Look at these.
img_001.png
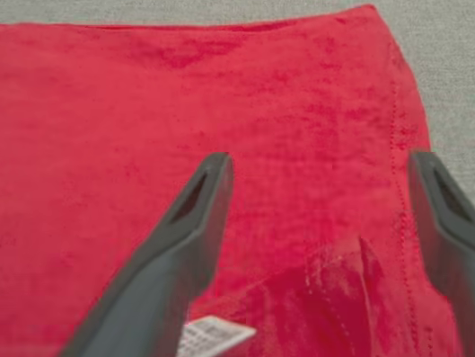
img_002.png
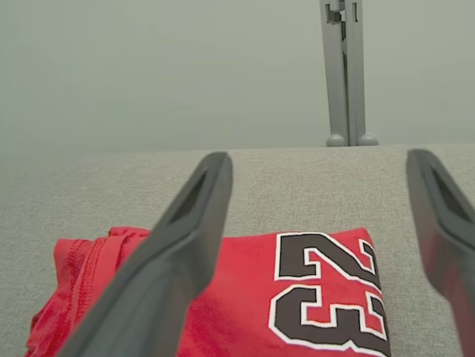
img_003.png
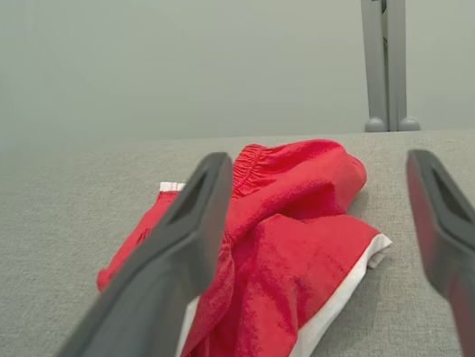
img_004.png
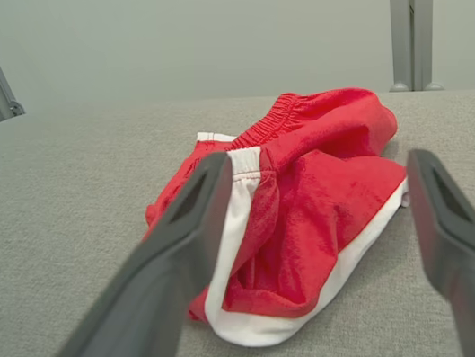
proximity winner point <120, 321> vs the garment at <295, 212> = point <120, 321>
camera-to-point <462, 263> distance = 0.077 m
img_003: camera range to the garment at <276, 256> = 0.255 m
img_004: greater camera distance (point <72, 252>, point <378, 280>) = point <72, 252>
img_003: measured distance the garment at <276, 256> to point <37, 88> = 0.987 m
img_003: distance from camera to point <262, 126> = 0.934 m
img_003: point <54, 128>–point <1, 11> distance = 0.283 m
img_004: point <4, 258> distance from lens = 0.382 m
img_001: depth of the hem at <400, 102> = 0.180 m
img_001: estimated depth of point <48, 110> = 0.198 m
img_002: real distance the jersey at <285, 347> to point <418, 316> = 0.107 m
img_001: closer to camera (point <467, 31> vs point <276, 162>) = point <276, 162>
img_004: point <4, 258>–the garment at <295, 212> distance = 0.249 m
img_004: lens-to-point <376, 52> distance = 0.812 m
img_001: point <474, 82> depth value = 0.199 m
